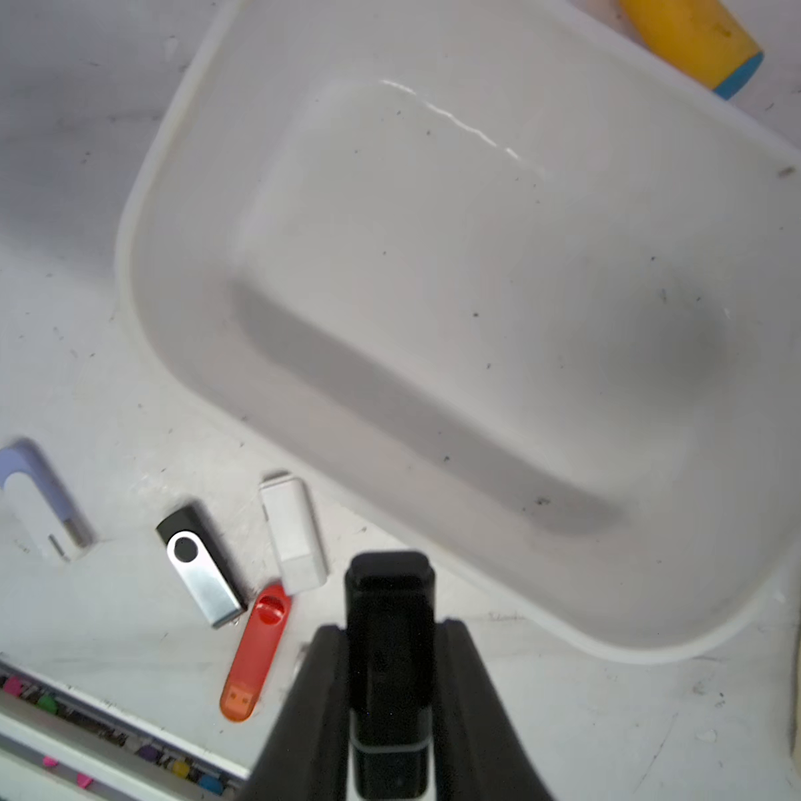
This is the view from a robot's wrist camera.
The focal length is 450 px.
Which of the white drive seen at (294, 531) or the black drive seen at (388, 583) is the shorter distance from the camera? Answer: The black drive
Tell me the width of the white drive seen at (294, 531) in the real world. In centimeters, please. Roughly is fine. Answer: Around 2 centimeters
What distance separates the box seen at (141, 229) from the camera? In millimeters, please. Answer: Around 159 millimeters
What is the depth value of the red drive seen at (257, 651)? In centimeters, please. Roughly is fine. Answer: Around 21 centimeters
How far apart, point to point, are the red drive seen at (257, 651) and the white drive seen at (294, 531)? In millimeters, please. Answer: Around 58 millimeters
